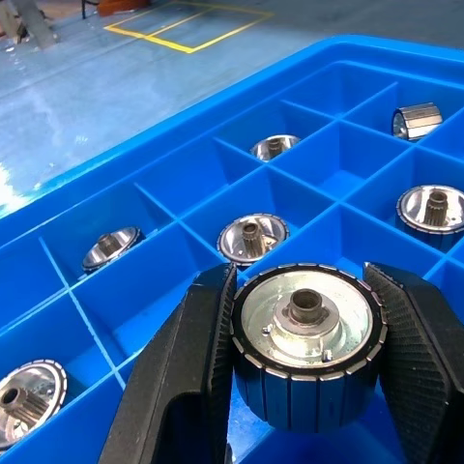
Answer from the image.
### Judging by the image, how wide do you think the ridged roller is? Use centimetres. Answer in a sentence.
The breadth of the ridged roller is about 2.9 cm.

